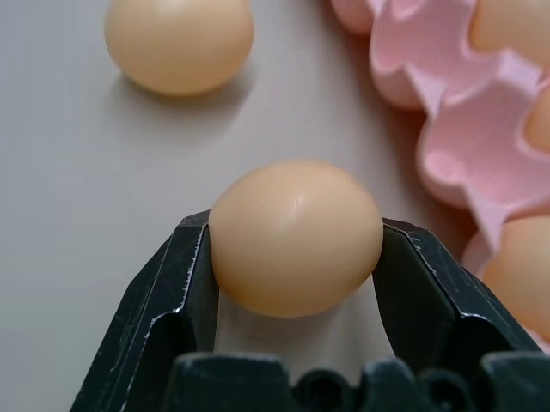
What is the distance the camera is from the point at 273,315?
80 millimetres

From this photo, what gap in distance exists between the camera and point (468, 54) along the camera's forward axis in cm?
12.3

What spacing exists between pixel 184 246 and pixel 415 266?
1.95 inches

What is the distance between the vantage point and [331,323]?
98 mm

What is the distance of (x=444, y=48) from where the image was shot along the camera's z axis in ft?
0.415

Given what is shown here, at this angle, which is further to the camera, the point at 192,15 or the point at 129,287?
the point at 192,15

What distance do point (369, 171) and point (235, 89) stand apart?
61 mm

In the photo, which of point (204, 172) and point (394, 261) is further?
point (204, 172)

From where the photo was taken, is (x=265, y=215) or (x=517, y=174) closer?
(x=265, y=215)

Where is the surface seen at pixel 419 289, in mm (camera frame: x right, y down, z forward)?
(30, 17, 69)

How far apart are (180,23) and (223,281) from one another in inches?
2.99

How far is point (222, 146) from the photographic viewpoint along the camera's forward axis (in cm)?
12.1

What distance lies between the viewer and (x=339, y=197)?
0.079 m

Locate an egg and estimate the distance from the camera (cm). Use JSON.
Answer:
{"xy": [296, 236], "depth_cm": 7.4}

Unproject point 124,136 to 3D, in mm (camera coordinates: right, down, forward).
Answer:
(-50, -23, 114)

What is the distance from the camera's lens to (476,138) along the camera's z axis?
0.113 meters

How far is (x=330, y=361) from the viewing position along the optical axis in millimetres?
94

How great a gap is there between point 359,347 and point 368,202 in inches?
1.73
